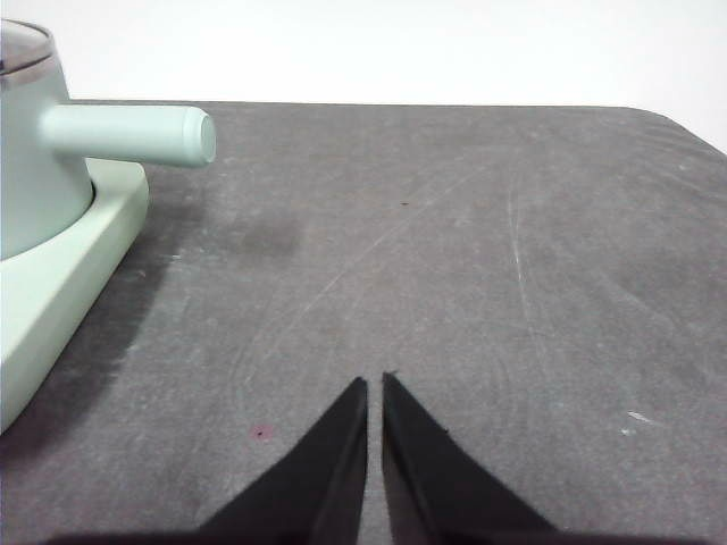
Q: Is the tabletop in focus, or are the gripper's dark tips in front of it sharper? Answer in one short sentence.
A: The tabletop is fairly sharp, while the gripper's dark tips are blurry.
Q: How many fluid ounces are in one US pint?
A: 16 fluid ounces
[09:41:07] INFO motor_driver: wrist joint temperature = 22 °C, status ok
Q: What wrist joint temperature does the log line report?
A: 22 °C
Q: Looking at this photo, what's the depth of the lid located at [24, 52]? Report lengths in cm.
A: 25.1
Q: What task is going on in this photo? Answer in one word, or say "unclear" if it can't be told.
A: Unclear
Q: Please tell me whether the small steamer located at [28, 159] or the dark grey table located at [476, 250] is farther from the camera.
A: dark grey table
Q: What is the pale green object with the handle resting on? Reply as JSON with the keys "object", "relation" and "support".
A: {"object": "pale green object with a handle", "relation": "on", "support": "dark grey table"}
